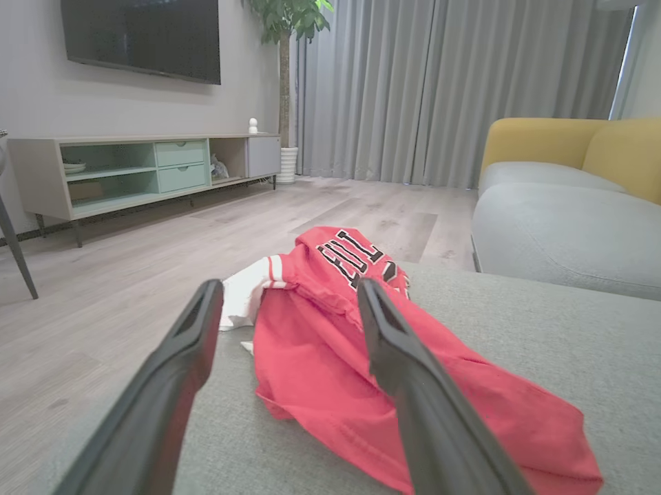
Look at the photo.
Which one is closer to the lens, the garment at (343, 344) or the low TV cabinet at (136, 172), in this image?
garment

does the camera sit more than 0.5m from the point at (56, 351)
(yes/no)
yes

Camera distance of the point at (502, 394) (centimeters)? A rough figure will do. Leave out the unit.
19

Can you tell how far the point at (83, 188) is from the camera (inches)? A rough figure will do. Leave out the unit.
67

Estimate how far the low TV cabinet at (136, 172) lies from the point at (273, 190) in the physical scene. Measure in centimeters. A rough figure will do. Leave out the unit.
150

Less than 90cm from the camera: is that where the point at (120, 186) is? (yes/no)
no

